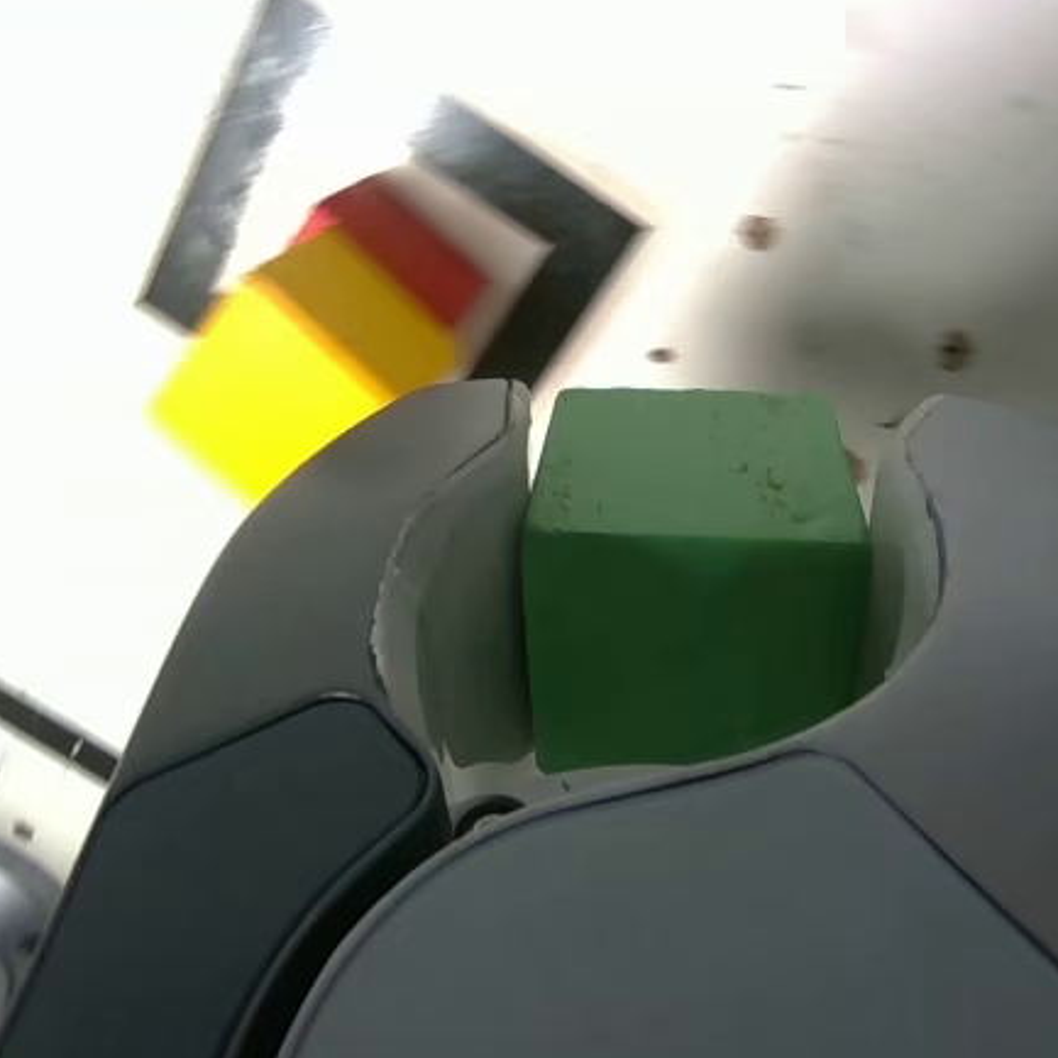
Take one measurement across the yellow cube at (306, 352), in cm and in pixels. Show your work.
True size ~ 5.6 cm
Endpoints: (176, 437), (403, 289)
Apparent size = sqrt((403 - 176)**2 + (437 - 289)**2) = 271 px
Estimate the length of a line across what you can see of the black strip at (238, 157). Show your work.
True size ~ 1.6 cm
Endpoints: (203, 143), (260, 166)
Apparent size = sqrt((260 - 203)**2 + (166 - 143)**2) = 61 px
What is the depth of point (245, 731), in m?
0.073
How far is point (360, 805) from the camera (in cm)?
6.7
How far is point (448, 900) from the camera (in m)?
0.056
